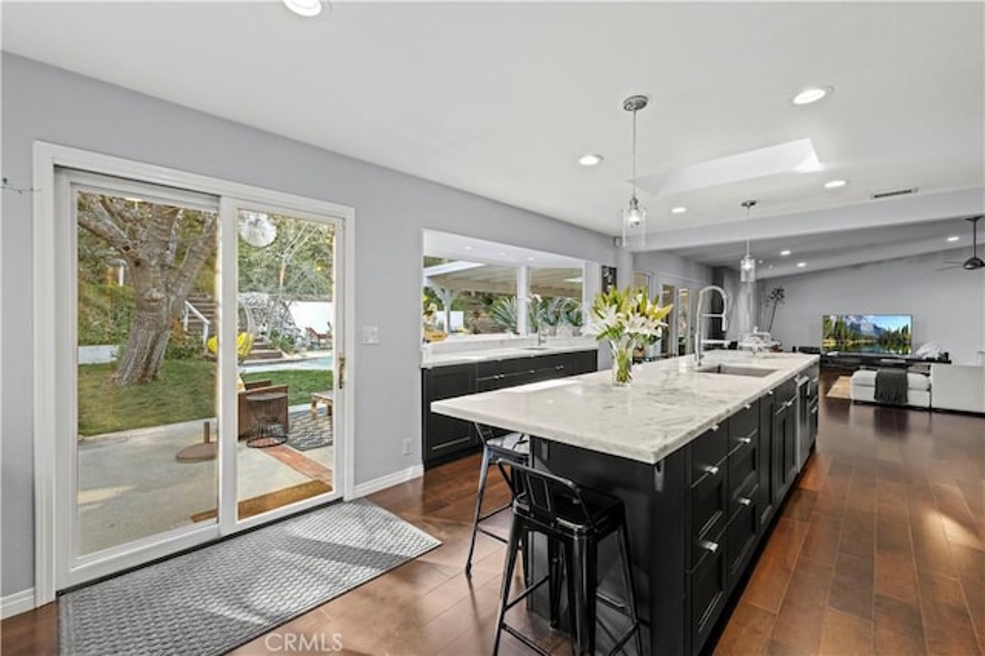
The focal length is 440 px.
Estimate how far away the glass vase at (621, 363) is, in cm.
243.2
